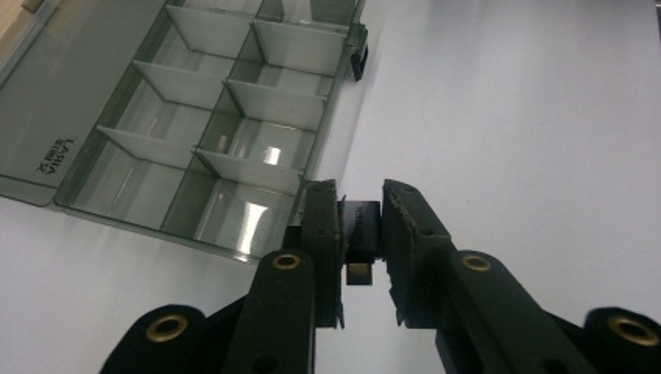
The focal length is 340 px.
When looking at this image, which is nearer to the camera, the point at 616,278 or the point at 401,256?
the point at 401,256

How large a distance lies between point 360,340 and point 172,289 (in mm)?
116

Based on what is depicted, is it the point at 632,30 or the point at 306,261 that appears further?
the point at 632,30

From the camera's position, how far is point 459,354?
63 millimetres

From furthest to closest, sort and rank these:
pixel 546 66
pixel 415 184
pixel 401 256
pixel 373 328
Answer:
pixel 546 66, pixel 415 184, pixel 373 328, pixel 401 256

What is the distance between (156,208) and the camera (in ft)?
0.723

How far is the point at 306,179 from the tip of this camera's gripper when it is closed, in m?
0.076

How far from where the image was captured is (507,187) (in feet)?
0.722

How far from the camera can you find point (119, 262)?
21.0 cm

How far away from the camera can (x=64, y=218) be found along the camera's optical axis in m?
0.221

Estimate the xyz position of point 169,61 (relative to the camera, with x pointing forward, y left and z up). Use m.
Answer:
(0.257, 0.123, 0.096)

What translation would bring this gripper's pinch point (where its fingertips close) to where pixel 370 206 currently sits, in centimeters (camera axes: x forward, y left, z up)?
(-2.1, -0.1, 0.2)

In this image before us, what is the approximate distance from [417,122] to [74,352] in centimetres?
25.5

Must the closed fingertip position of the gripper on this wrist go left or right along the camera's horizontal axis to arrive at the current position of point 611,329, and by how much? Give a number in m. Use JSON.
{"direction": "right", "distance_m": 0.037}

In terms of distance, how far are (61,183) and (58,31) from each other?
164mm

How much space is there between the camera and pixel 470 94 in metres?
0.245

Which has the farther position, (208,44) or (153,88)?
(208,44)

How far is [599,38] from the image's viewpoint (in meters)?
0.260

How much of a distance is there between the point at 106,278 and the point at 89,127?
0.358ft

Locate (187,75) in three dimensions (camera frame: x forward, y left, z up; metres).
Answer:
(0.210, 0.089, 0.070)

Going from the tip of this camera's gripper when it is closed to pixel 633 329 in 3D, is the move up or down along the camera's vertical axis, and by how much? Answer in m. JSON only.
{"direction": "down", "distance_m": 0.017}

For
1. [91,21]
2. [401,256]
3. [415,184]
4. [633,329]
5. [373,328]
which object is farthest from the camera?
[91,21]

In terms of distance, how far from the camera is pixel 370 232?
89 mm

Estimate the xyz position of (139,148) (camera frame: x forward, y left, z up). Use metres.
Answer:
(0.212, 0.120, 0.024)

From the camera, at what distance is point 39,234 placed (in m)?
0.217

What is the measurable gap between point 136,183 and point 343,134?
5.68 inches

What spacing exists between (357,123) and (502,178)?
0.103 metres
